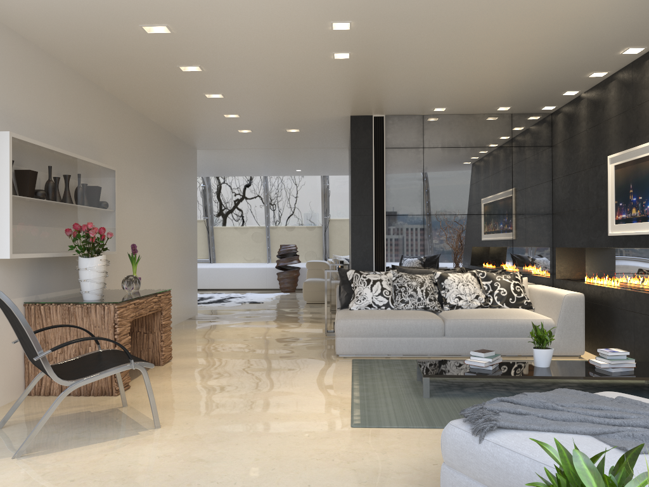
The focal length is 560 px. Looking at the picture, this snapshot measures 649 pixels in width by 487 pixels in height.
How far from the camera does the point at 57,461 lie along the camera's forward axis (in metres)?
3.13

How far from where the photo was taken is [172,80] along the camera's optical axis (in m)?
5.76

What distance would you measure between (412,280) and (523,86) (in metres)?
2.45

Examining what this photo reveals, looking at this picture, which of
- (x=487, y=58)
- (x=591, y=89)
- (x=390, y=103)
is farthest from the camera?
(x=390, y=103)

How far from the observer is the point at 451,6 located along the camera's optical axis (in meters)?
4.01

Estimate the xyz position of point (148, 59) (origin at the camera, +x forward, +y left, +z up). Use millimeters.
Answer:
(5113, 1600, 1675)

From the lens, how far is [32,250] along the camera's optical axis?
4355 millimetres

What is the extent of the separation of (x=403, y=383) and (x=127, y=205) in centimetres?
393

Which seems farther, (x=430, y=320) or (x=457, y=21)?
(x=430, y=320)

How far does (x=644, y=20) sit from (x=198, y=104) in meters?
4.67

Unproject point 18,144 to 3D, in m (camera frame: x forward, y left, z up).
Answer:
(4.18, 2.28, 0.73)

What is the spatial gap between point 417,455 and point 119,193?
4.72 m

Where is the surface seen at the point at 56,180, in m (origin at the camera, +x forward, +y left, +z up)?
(4.72, 2.26, 0.53)

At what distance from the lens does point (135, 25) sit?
14.2ft

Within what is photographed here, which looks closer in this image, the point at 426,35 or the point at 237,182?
the point at 426,35

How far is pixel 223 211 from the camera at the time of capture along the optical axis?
15.2 meters

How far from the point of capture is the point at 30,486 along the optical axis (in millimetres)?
2820

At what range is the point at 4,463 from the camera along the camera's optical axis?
312 cm

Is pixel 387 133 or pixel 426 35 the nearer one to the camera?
pixel 426 35

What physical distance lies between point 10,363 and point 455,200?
5.30 m

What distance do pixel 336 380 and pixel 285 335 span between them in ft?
8.65

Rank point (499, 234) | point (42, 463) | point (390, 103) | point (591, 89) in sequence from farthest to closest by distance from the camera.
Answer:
1. point (499, 234)
2. point (390, 103)
3. point (591, 89)
4. point (42, 463)

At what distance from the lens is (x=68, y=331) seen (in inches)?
178
